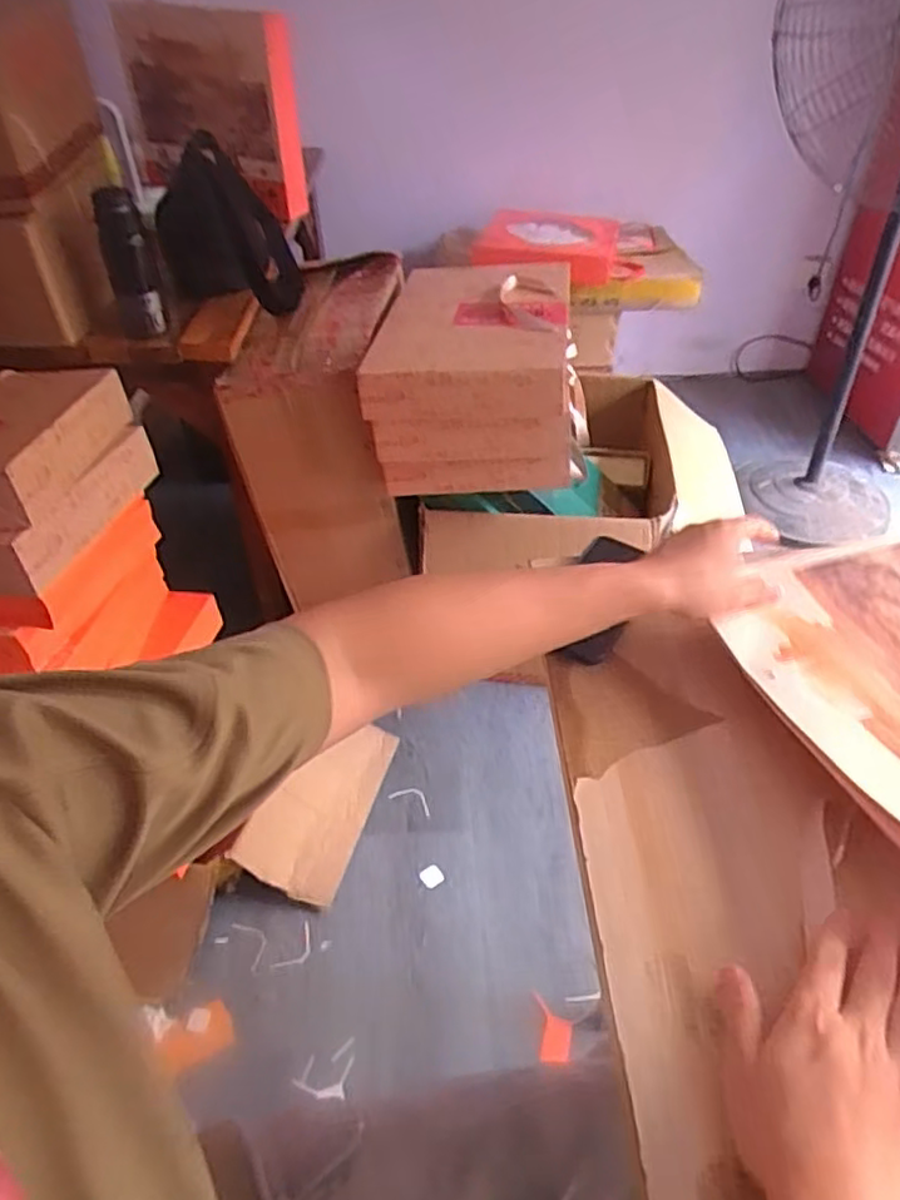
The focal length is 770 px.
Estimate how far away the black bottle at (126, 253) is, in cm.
113.6
